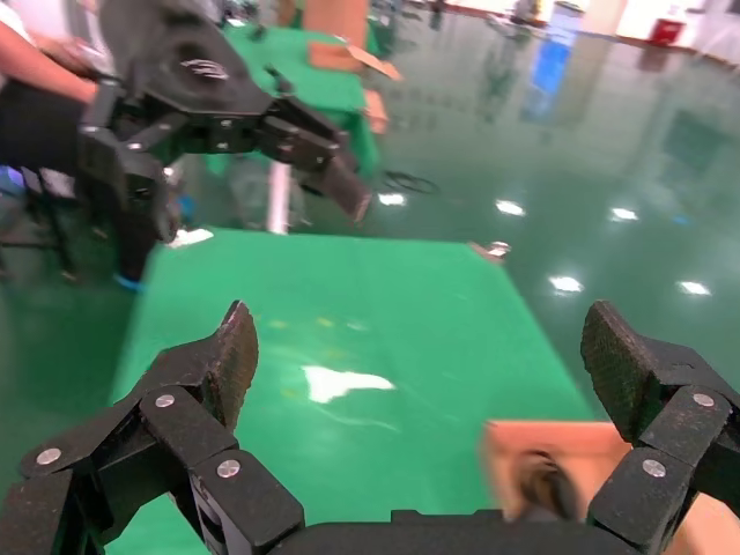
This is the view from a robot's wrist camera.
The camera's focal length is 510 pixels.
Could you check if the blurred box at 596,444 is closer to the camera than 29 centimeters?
nope
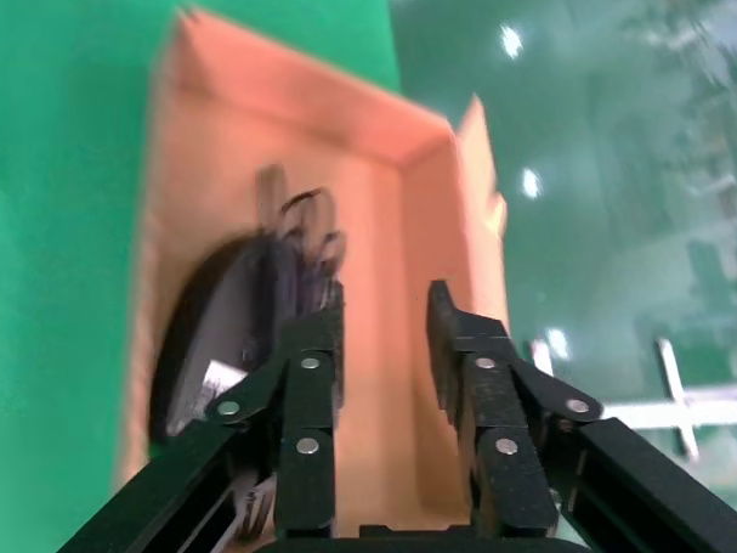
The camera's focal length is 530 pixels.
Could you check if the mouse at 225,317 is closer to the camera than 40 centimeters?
yep
